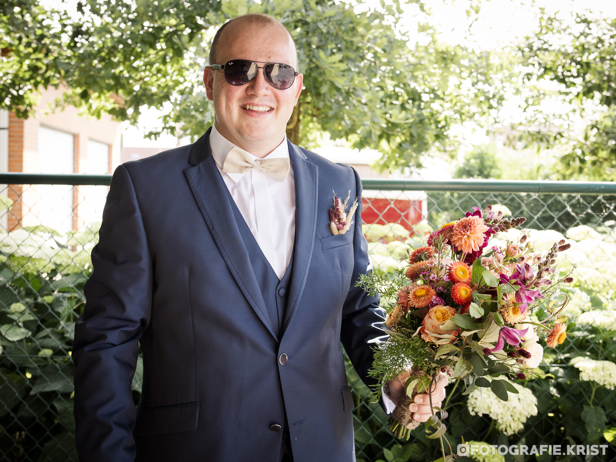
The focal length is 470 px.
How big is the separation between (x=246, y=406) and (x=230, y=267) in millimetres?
436

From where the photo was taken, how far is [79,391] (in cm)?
139

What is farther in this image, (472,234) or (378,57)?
(378,57)

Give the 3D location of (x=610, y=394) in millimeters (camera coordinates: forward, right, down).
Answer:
(2383, 1538, 831)

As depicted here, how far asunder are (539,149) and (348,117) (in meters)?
3.54

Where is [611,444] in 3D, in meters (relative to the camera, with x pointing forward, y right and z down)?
(2.38, 1.54, 1.08)

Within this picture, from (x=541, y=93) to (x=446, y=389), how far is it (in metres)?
5.51

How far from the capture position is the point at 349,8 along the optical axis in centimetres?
446

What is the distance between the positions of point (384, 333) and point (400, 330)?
367 millimetres

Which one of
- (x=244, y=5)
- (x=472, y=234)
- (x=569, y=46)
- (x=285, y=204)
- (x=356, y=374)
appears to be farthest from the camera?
(x=569, y=46)

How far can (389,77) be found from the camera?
203 inches

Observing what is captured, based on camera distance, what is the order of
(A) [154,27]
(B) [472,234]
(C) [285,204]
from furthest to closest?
1. (A) [154,27]
2. (C) [285,204]
3. (B) [472,234]

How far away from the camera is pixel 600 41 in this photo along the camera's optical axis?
20.4 feet

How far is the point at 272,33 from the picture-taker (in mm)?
1615

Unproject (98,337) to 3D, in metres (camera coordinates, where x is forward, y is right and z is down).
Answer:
(1.40, -0.63, 0.32)

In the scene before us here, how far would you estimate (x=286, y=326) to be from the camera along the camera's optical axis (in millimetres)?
1492

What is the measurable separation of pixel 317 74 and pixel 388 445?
10.2ft

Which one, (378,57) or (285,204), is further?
(378,57)

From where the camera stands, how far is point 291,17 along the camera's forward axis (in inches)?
158

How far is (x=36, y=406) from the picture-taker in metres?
2.49

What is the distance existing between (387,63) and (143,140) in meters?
3.01

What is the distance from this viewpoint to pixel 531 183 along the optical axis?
2.35 m

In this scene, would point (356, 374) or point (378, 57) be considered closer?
point (356, 374)
